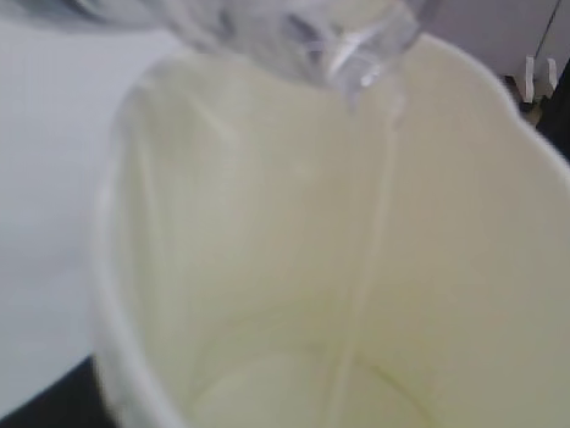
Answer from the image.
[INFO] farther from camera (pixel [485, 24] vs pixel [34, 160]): Pixel [485, 24].
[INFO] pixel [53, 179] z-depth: 303 millimeters.
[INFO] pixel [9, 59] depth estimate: 385 millimeters.
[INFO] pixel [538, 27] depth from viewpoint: 1786 millimeters.
